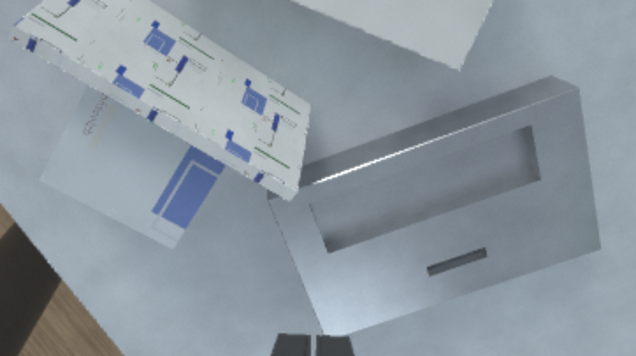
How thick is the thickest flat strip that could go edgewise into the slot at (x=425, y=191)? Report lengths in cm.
3.2
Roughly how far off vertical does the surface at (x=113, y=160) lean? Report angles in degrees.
90
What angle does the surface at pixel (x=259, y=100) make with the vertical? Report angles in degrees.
17
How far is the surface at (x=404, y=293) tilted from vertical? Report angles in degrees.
90
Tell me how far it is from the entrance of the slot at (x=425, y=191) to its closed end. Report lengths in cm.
1.1
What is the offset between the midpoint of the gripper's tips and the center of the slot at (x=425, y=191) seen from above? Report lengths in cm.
8.9
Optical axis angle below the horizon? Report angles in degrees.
69
